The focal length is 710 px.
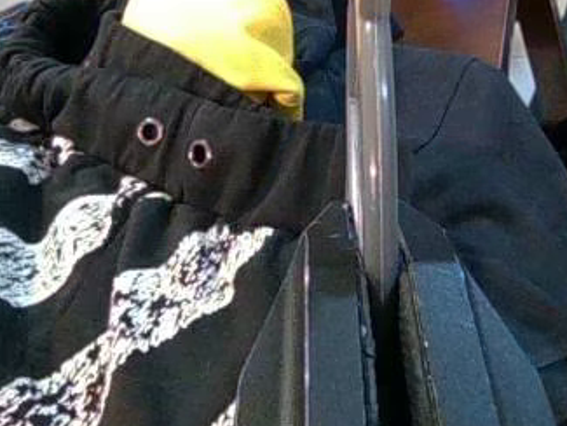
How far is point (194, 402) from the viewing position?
24.7cm

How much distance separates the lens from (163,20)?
0.367 m

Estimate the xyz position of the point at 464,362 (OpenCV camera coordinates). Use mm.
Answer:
(18, 15, 74)

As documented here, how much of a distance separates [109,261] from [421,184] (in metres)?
0.142

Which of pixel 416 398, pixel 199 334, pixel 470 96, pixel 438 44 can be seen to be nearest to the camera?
pixel 416 398

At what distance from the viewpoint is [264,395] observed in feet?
0.249

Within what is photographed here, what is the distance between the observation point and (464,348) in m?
0.076

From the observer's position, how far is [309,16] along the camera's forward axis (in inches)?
18.54

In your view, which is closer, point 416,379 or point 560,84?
point 416,379

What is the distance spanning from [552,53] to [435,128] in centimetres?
54.3

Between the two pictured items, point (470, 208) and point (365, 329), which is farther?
point (470, 208)

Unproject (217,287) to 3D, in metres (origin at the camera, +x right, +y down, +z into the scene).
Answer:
(-0.026, 0.028, 0.278)

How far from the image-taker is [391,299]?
8.8 cm

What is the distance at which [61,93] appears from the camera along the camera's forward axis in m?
0.371

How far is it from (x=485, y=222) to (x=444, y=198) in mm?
25

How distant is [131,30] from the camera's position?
37.0 centimetres

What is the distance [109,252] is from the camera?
304mm

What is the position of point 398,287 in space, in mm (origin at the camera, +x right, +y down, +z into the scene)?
(14, 9, 88)

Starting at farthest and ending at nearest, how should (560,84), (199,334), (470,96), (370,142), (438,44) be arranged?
(560,84)
(438,44)
(470,96)
(199,334)
(370,142)

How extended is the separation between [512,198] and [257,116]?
0.134 meters

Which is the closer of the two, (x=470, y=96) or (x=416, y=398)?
(x=416, y=398)

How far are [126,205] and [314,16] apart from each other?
0.216 meters

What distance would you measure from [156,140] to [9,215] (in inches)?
2.82
